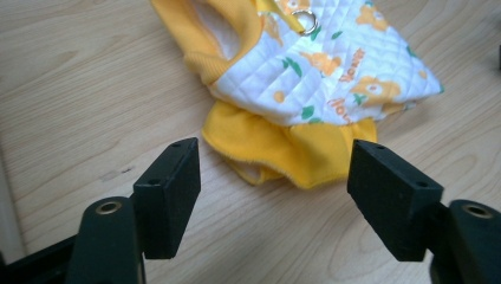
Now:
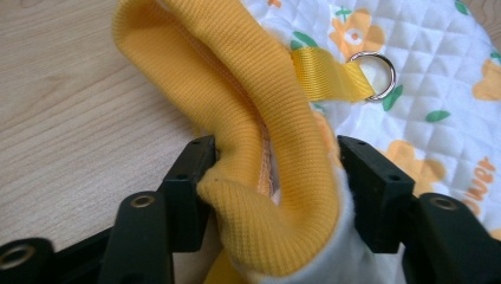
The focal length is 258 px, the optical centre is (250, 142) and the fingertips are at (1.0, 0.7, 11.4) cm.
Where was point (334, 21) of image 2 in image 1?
out of view
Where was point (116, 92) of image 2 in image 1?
[151, 42]
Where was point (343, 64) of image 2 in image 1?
[286, 15]
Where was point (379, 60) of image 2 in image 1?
[309, 16]
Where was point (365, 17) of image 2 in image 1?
out of view
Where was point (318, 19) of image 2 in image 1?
out of view
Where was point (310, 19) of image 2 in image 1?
out of view
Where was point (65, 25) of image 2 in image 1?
[120, 11]
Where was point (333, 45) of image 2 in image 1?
[281, 7]
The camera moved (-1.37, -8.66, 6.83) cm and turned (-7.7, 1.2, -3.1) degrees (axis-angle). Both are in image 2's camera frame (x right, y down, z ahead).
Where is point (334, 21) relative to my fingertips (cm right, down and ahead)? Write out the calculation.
Same point in image 1: out of view, so can't triangulate
Estimated depth ≈ 12.8 cm
Right of the camera = (x − centre x) × depth / focal length = (334 − 250) × 12.8 / 258 = 4.2 cm
Down from the camera = (y − centre y) × depth / focal length = (21 − 142) × 12.8 / 258 = -6.0 cm
From the fingertips = (right, down, depth) − fingertips = (4.2, -6.0, 12.8) − (1.0, 0.7, 11.4) = (3.2, -6.7, 1.4) cm
Would the fingertips close on that exact spot? no
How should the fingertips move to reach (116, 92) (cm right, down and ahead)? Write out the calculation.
Same point in image 1: (151, 42)
Lens distortion: small
Corrected for the turn = (151, 42) rotated by (7.7, -1.2, 3.1) degrees = (145, -7)
Shift in y = -7 − 92 = -99 px
Pixels from centre = -7 − 142 = -149 px
Depth = (focal length × move down − pixels from centre × move ahead) / shift = (258 × (-8.66) − (-149) × 6.83) / (-99) = (-2234.28 − (-1017.67)) / (-99) = -1216.61 / (-99) = 12.3 cm
Right of the camera = (x − centre x) × depth / focal length = (116 − 250) × 12.3 / 258 = -6.4 cm
Down from the camera = (y − centre y) × depth / focal length = (92 − 142) × 12.3 / 258 = -2.4 cm
From the fingertips = (right, down, depth) − fingertips = (-6.4, -2.4, 12.3) − (1.0, 0.7, 11.4) = (-7.4, -3.1, 0.9) cm
Would the fingertips close on that exact spot? no
